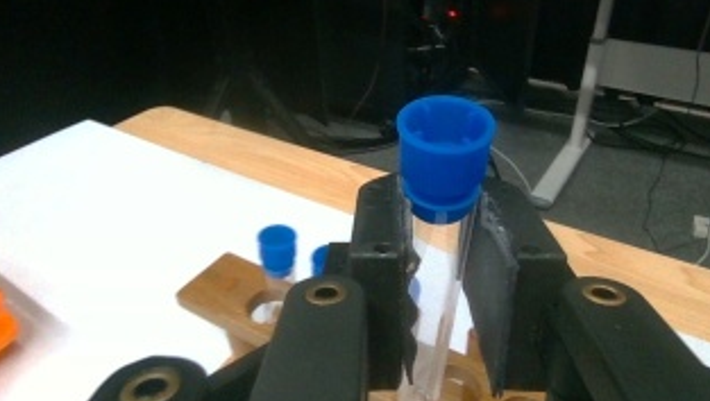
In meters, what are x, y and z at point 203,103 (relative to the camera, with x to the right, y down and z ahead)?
(-0.488, -0.316, 1.624)

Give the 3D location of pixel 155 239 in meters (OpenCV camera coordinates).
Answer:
(-0.162, 0.031, 0.415)

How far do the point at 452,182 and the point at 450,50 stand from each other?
196.6 cm

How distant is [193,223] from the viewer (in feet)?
1.404

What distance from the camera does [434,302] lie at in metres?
0.090

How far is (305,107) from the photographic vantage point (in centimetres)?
166.9

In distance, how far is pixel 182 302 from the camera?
24.1 cm

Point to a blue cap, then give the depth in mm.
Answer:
(445, 161), 68 mm

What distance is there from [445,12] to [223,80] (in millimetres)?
958

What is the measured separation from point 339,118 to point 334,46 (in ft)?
0.818

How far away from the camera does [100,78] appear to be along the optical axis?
132.6cm

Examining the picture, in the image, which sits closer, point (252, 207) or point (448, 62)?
point (252, 207)

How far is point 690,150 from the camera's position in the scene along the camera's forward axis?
1.609 m

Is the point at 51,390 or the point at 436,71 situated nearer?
the point at 51,390

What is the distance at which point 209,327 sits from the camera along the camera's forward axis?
1.095 ft

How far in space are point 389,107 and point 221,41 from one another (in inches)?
22.42

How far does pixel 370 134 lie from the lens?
174.0 centimetres

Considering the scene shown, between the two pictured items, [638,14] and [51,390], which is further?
[638,14]
